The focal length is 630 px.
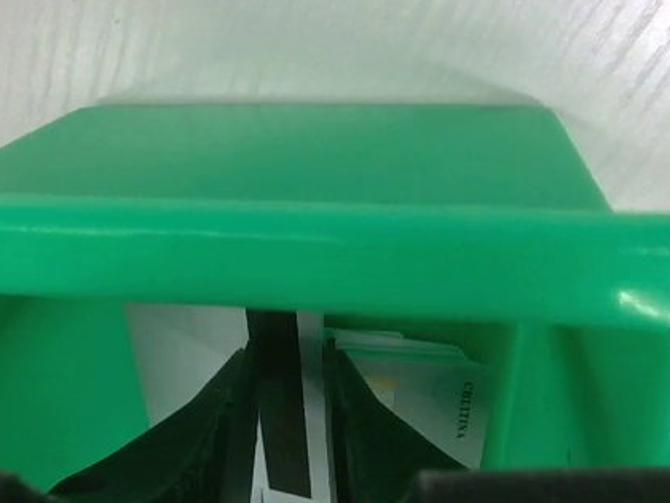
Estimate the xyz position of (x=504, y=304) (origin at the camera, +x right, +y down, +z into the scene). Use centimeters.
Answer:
(1.8, 0.6, 6.8)

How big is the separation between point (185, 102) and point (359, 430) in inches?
3.12

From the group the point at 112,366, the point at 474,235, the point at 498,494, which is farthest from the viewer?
the point at 112,366

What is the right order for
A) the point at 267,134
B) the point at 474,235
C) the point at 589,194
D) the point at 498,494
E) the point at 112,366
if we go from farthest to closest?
the point at 112,366 → the point at 267,134 → the point at 589,194 → the point at 474,235 → the point at 498,494

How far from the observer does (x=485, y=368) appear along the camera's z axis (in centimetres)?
14.5

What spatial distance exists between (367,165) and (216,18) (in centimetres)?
5.1

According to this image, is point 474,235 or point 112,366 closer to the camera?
point 474,235

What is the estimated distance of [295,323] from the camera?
14.0cm

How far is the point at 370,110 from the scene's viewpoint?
0.408 feet

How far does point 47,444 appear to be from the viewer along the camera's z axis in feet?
0.438

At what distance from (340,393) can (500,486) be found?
8.1 centimetres

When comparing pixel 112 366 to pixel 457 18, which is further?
pixel 112 366

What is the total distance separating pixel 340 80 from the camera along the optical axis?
5.02 inches

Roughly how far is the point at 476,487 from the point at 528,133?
88 millimetres

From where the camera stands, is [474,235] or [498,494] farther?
[474,235]

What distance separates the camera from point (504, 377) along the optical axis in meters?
0.140

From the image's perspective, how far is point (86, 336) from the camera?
0.474 ft

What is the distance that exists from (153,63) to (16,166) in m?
0.040

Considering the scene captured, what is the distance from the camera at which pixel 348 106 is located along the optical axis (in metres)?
0.128

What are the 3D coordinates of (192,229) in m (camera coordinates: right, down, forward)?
(-0.016, -0.002, 0.068)

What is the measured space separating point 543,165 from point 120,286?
65mm

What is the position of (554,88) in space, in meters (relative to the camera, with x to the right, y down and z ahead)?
(0.042, -0.031, 0.123)

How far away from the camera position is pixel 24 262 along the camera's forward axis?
0.237ft
